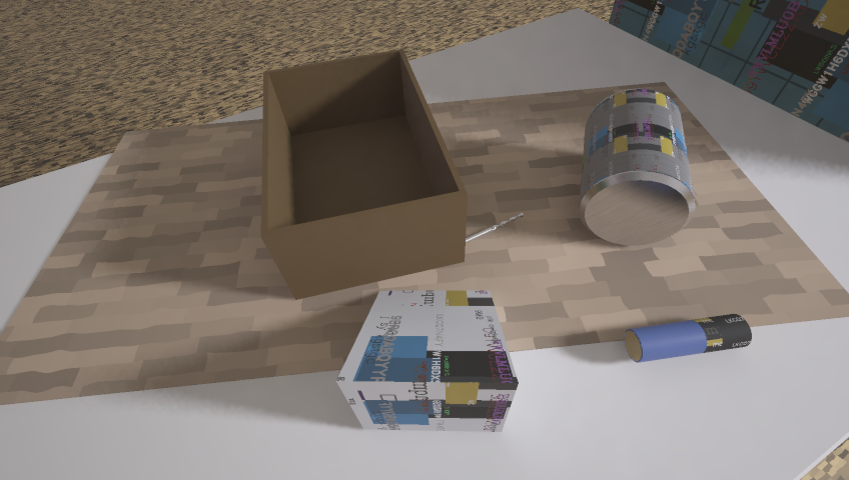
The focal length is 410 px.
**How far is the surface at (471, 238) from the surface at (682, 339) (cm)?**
15.7 centimetres.

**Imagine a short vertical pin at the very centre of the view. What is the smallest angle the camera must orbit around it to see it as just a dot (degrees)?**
39°.

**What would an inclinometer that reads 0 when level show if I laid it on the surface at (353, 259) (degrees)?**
90°.

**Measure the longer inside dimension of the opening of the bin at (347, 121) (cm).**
19.6 centimetres.

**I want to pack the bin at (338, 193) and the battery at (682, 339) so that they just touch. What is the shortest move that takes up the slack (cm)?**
12.0 centimetres.

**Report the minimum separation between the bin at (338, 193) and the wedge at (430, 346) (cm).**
0.9 centimetres.

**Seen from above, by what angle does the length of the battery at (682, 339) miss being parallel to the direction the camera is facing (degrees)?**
86°.

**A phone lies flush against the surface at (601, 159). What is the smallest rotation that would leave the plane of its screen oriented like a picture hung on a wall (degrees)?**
38°.

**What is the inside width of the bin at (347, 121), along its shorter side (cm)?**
12.2 centimetres.

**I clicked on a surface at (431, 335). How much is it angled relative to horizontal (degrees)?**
39°.

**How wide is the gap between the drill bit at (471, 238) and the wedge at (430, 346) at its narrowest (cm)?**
4.4 centimetres.

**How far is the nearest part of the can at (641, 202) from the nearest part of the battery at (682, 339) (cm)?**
6.2 centimetres.

